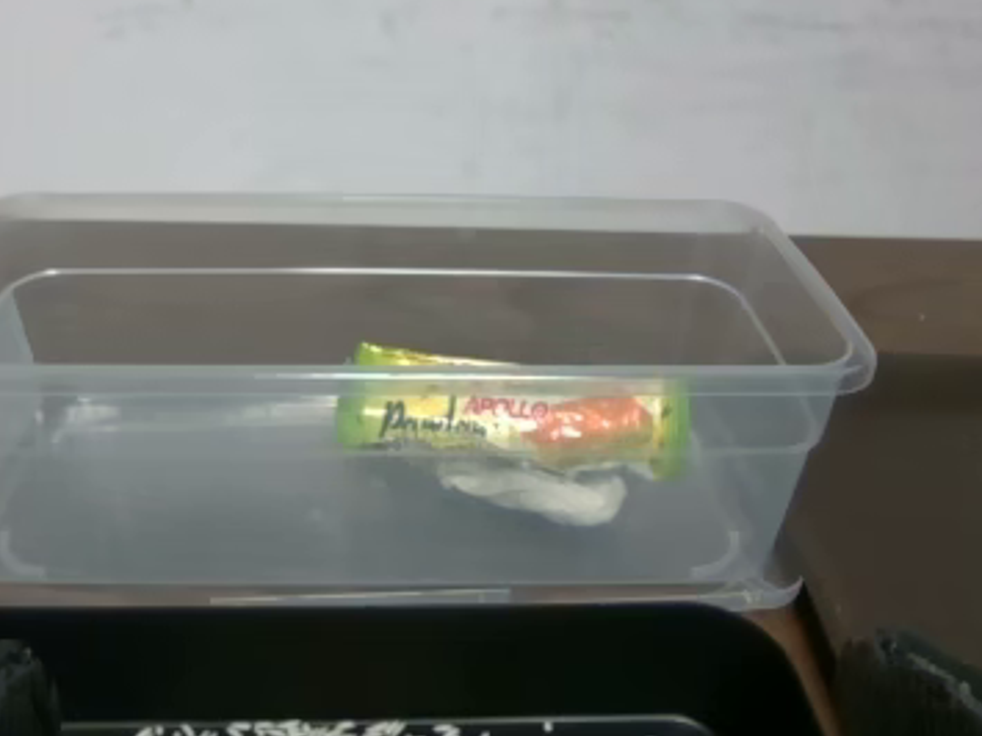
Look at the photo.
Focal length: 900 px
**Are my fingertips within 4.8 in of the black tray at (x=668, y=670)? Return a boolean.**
false

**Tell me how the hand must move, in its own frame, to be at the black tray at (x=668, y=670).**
2.8 in to the right, 5.3 in down and 5.4 in forward

